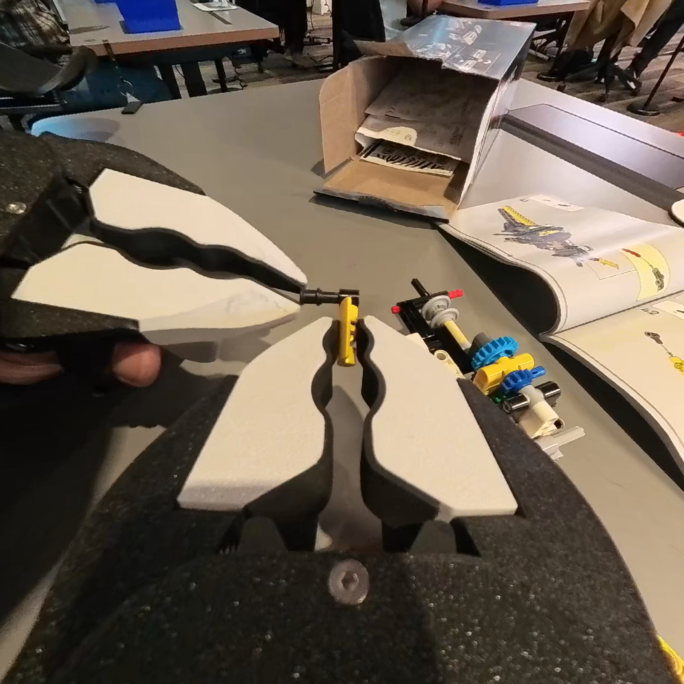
**Question:** Give me the direct distance from the open instruction booklet at pixel (604,266) to the open cardboard box at pixel (418,133). Answer in meters. Digits only.
**Answer:** 0.252

**Question:** Give me the direct distance from the surface at (12,361) to the surface at (581,616). Answer in meters. Digits only.
**Answer:** 0.200

**Question:** Give me the direct distance from the surface at (624,21) to the surface at (413,190). Answer in meters. Digits only.
**Answer:** 3.793

**Question:** Give me the direct distance from the surface at (107,195) to the surface at (680,3). Answer in meters. Digits only.
**Answer:** 4.591

**Question:** Check whether the distance from the camera to the open instruction booklet at pixel (604,266) is below 0.5 m.
**Answer:** Yes.

**Question:** Is the open cardboard box at pixel (418,133) in excess of 0.52 m from the lens?
**Answer:** No.

